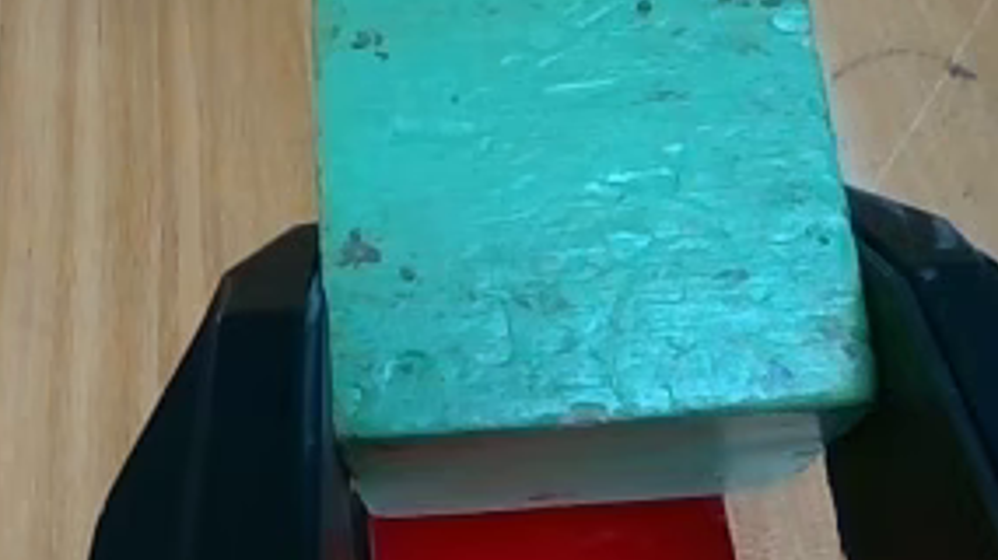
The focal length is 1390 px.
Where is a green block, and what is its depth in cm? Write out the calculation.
Location: (586, 246)
Edges: (324, 243), (845, 204)
Size in pixels = √((845 − 324)² + (243 − 204)²) = 522 px
Real size ≈ 4.0 cm
Depth = focal length × real size ÷ size in pixels = 1390 × 4.0 ÷ 522 = 10.7 cm
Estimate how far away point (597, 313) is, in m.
0.103
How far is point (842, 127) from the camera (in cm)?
22.4
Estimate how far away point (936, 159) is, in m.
0.218
